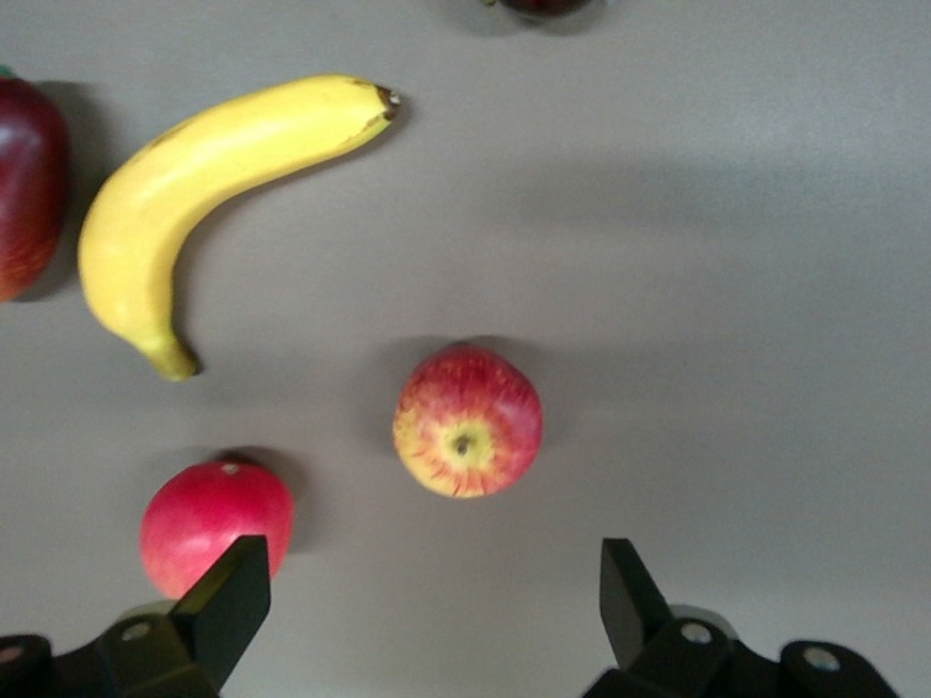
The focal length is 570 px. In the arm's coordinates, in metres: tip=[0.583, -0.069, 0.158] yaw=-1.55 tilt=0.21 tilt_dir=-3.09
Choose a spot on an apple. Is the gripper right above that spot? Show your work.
Apple: at (469, 420)
Spot straight below the gripper: (445, 425)
Error right in the image ≈ 0.010 m
Error up in the image ≈ 0.002 m
Image right, in the arm's axes = (cos(yaw), sin(yaw)) = (cos(-1.55), sin(-1.55)) = (0.021, -1.000)
Image up, in the arm's axes = (-sin(yaw), cos(yaw)) = (1.000, 0.021)
Move = error right * image right + error up * image up = 0.010 * (0.021, -1.000) + 0.002 * (1.000, 0.021) = (0.002, -0.010) m
New position = tip + move = (0.583, -0.069) + (0.002, -0.010) = (0.585, -0.079) m
Distance to move = sqrt(0.002^2 + (-0.010)^2) = 0.010 m
Lined up (within 0.02 m)? 0.010 < 0.02, so yes
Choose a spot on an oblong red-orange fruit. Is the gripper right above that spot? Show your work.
Oblong red-orange fruit: at (28, 183)
Spot straight below the gripper: (445, 425)
Error right in the image ≈ -0.185 m
Error up in the image ≈ 0.111 m
Image right, in the arm's axes = (cos(yaw), sin(yaw)) = (cos(-1.55), sin(-1.55)) = (0.021, -1.000)
Image up, in the arm's axes = (-sin(yaw), cos(yaw)) = (1.000, 0.021)
Move = error right * image right + error up * image up = -0.185 * (0.021, -1.000) + 0.111 * (1.000, 0.021) = (0.107, 0.187) m
New position = tip + move = (0.583, -0.069) + (0.107, 0.187) = (0.690, 0.118) m
Distance to move = sqrt(0.107^2 + 0.187^2) = 0.215 m
Lined up (within 0.02 m)? 0.215 >= 0.02, so no
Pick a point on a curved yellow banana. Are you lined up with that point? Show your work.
Curved yellow banana: at (189, 189)
Spot straight below the gripper: (445, 425)
Error right in the image ≈ -0.114 m
Error up in the image ≈ 0.107 m
Image right, in the arm's axes = (cos(yaw), sin(yaw)) = (cos(-1.55), sin(-1.55)) = (0.021, -1.000)
Image up, in the arm's axes = (-sin(yaw), cos(yaw)) = (1.000, 0.021)
Move = error right * image right + error up * image up = -0.114 * (0.021, -1.000) + 0.107 * (1.000, 0.021) = (0.105, 0.116) m
New position = tip + move = (0.583, -0.069) + (0.105, 0.116) = (0.688, 0.047) m
Distance to move = sqrt(0.105^2 + 0.116^2) = 0.156 m
Lined up (within 0.02 m)? 0.156 >= 0.02, so no
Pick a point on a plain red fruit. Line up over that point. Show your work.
Plain red fruit: at (217, 524)
Spot straight below the gripper: (445, 425)
Error right in the image ≈ -0.117 m
Error up in the image ≈ -0.055 m
Image right, in the arm's axes = (cos(yaw), sin(yaw)) = (cos(-1.55), sin(-1.55)) = (0.021, -1.000)
Image up, in the arm's axes = (-sin(yaw), cos(yaw)) = (1.000, 0.021)
Move = error right * image right + error up * image up = -0.117 * (0.021, -1.000) + (-0.055) * (1.000, 0.021) = (-0.057, 0.116) m
New position = tip + move = (0.583, -0.069) + (-0.057, 0.116) = (0.526, 0.047) m
Distance to move = sqrt((-0.057)^2 + 0.116^2) = 0.129 m
Already lined up (within 0.02 m)? 0.129 >= 0.02, so no
